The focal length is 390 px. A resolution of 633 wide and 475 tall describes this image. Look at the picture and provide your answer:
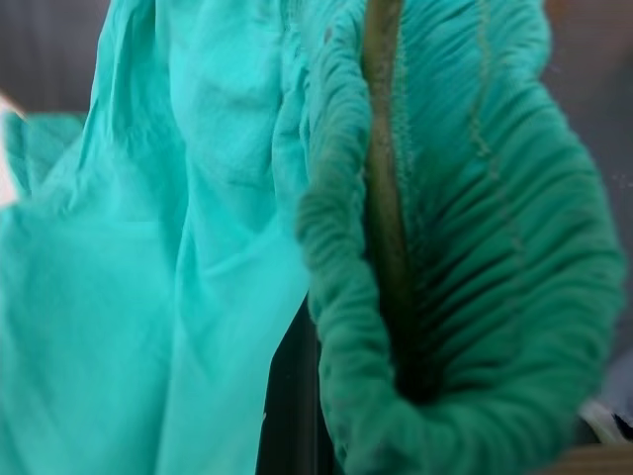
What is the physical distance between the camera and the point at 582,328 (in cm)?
7.8

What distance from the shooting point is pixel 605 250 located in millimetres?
85

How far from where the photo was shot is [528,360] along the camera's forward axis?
77 millimetres

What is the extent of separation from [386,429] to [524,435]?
0.023 m

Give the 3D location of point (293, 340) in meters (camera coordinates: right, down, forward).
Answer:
(-0.004, 0.018, 0.069)

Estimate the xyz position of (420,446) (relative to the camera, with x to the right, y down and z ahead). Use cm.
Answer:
(1.8, 3.4, 6.5)

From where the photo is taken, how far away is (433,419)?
0.239 ft

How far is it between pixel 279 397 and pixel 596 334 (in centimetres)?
6.2

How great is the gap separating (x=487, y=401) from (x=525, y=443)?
0.011 m

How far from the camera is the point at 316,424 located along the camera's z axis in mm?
61

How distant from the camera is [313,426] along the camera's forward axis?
6.0cm

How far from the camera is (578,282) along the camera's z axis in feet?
0.281

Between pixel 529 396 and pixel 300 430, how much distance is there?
4.4cm

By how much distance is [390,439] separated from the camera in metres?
0.065
